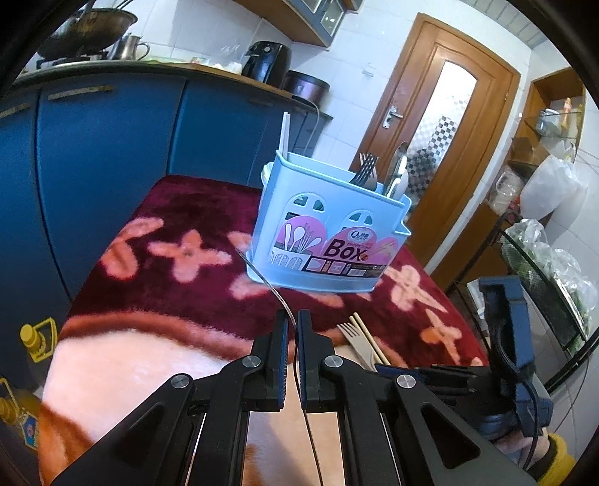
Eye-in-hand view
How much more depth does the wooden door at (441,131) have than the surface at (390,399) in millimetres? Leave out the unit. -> 1089
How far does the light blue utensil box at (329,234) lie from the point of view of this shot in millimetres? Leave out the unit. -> 240
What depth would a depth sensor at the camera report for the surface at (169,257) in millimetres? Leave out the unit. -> 239
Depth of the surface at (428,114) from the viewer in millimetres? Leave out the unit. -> 1132
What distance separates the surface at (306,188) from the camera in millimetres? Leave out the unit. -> 207
